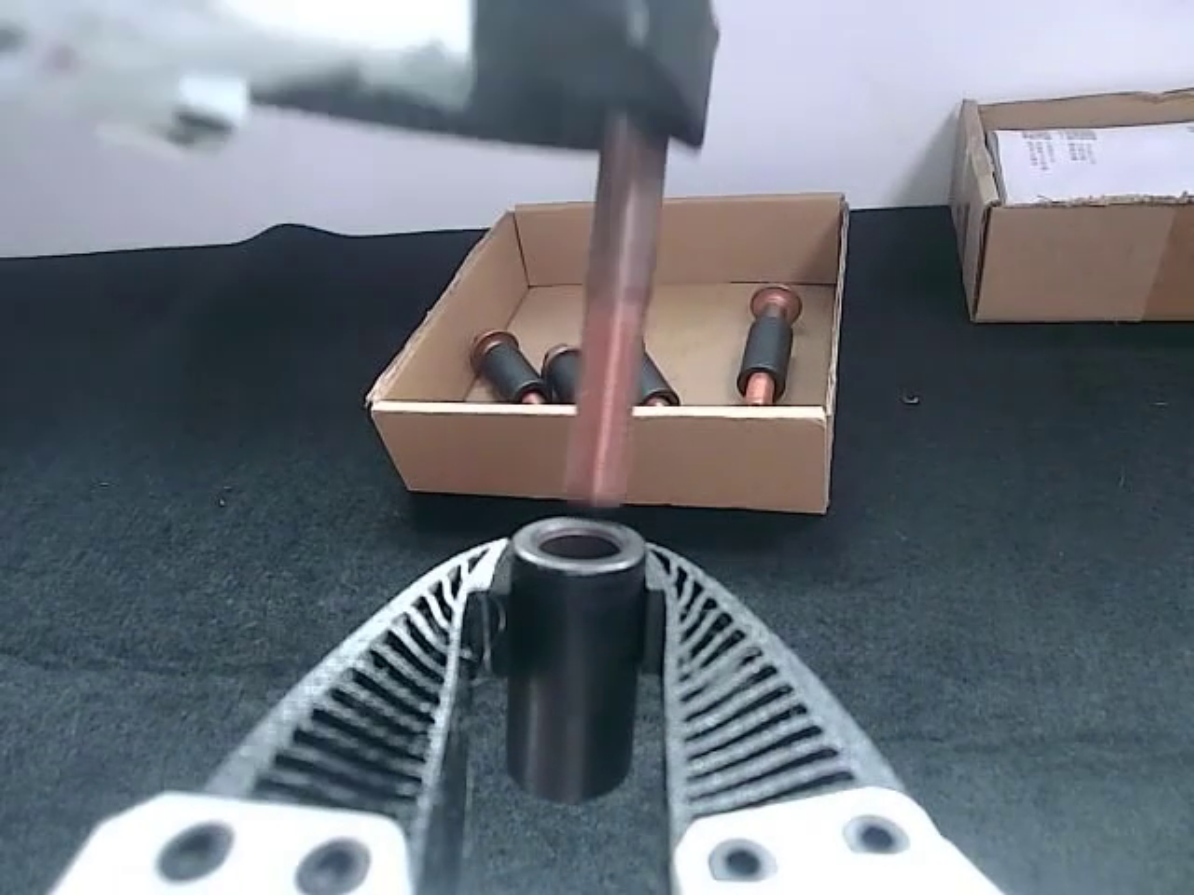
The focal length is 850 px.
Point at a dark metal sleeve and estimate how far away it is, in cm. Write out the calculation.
Position in the image: (579, 569)
Edges: (576, 519), (576, 802)
Size in the image = 802 - 519 = 283 px
Physical size ≈ 4.0 cm
Depth = focal length × physical size / size in the image = 850 × 4.0 / 283 = 12.0 cm
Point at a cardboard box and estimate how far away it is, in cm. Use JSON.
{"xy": [711, 452], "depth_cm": 26.8}
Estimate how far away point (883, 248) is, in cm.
42.1
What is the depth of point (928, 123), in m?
0.417
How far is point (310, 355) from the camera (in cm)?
45.6
